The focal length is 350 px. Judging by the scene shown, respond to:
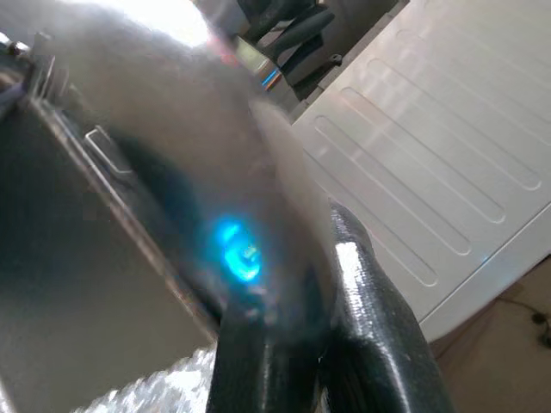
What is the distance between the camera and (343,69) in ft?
2.389

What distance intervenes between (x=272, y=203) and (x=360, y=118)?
68.2 centimetres

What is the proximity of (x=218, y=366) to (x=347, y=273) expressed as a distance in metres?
0.030

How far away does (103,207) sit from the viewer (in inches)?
13.95

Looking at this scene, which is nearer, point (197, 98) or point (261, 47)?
point (197, 98)

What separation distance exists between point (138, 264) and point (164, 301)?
0.047 m

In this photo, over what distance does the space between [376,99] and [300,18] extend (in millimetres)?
305

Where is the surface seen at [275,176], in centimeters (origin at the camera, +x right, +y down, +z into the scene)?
(0.0, -0.5, 6.2)

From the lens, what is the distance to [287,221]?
0.066 m

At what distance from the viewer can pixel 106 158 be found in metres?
0.405

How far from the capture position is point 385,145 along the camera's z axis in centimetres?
67.8

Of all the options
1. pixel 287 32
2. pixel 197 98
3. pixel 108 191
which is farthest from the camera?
pixel 287 32

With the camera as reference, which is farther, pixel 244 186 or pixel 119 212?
pixel 119 212

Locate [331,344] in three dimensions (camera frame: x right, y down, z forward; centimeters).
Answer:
(1.0, 2.6, 6.1)

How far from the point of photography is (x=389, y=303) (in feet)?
0.196

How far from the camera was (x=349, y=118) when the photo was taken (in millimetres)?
708

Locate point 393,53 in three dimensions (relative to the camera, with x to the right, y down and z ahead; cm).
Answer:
(23.9, -30.7, 70.2)

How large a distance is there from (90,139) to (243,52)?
22.1 centimetres

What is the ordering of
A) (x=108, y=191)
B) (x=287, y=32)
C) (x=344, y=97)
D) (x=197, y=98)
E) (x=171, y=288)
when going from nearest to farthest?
(x=197, y=98) < (x=171, y=288) < (x=108, y=191) < (x=287, y=32) < (x=344, y=97)

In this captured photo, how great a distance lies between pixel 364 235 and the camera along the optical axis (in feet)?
0.240

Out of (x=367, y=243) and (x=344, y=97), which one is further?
(x=344, y=97)

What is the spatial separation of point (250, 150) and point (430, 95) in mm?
711

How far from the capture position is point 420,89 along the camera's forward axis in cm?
67.5
